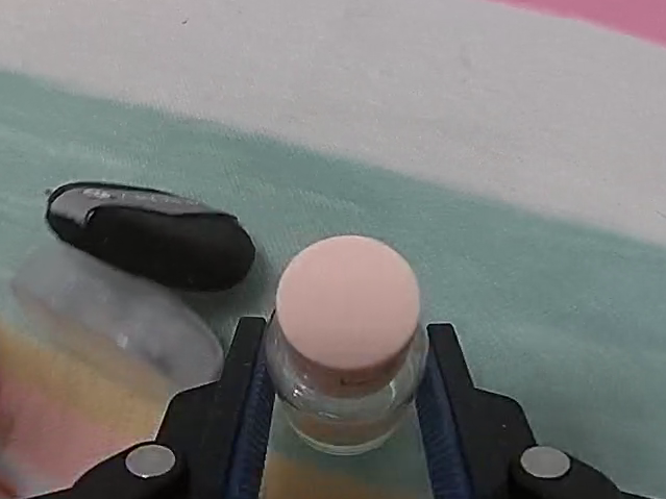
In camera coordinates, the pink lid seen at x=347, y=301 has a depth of 86mm.
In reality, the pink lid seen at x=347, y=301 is 19mm wide.
